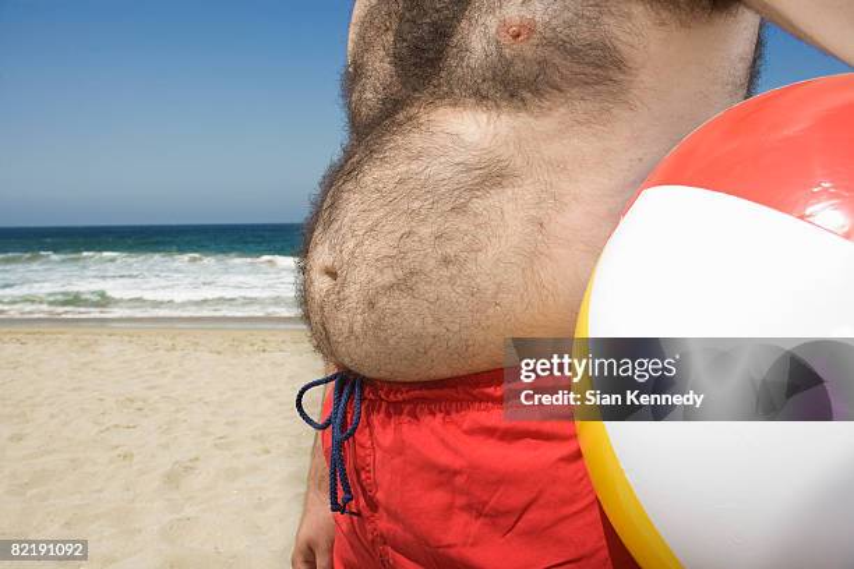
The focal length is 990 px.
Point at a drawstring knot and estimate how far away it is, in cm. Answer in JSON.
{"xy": [338, 430], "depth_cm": 101.5}
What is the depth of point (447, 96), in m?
1.030
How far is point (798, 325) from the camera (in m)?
0.679
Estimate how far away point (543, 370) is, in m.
0.899
